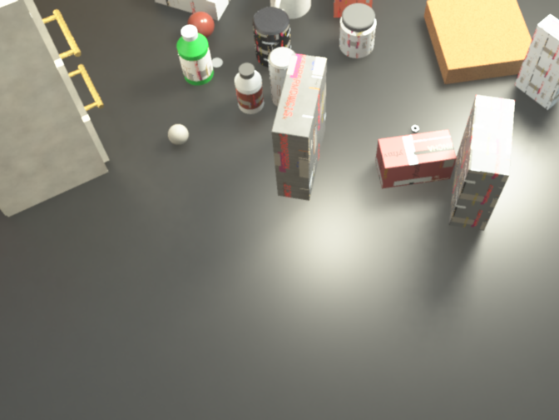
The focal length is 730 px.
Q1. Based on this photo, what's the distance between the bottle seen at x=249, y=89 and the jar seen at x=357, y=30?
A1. 0.25 metres

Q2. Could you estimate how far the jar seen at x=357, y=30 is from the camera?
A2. 1.46 metres

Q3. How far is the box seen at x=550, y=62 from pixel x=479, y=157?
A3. 0.33 metres

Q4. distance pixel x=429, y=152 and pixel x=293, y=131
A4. 0.29 metres

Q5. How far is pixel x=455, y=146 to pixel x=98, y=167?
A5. 0.69 metres

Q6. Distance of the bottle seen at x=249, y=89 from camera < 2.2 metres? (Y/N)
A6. Y

